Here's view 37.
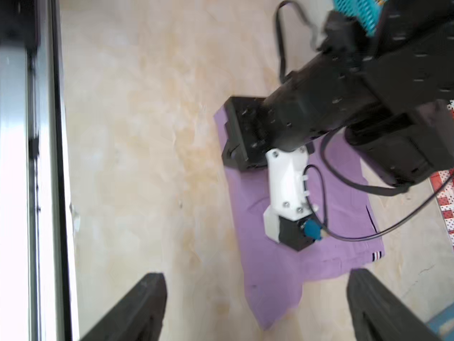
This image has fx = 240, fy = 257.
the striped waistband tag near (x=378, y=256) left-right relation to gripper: right
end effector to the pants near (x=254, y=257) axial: 0.176 m
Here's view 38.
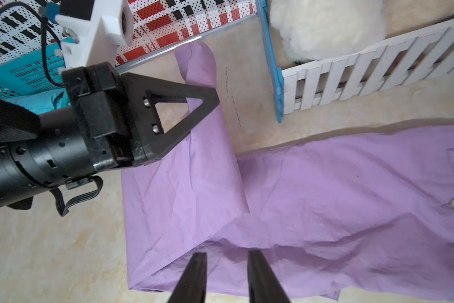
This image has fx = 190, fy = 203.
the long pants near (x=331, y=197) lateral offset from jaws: right by 0.171 m
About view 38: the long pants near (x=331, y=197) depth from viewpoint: 0.298 m
